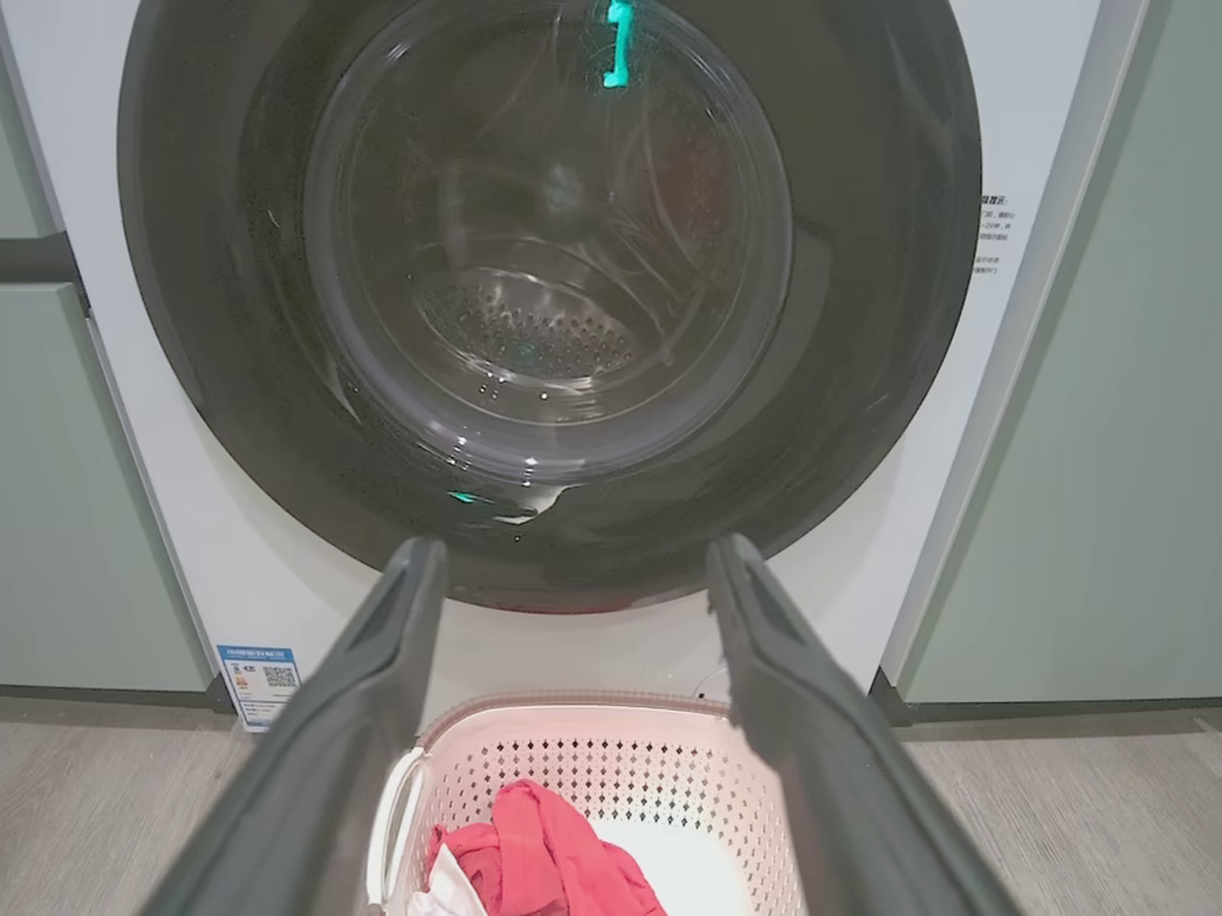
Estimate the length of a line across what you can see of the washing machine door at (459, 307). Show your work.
Actual size ≈ 47.9 cm
Endpoints: (146, 307), (962, 307)
Size in pixels = 962 - 146 = 816 px
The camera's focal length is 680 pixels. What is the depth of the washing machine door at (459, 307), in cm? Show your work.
Depth = focal length * actual size / size in pixels = 680 * 47.9 / 816 = 39.9 cm
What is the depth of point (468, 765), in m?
0.551
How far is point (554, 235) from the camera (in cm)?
43.9
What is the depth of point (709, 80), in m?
0.366
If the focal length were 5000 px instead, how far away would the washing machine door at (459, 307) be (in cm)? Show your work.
Depth = focal length * actual size / size in pixels = 5000 * 47.9 / 816 = 293.5 cm
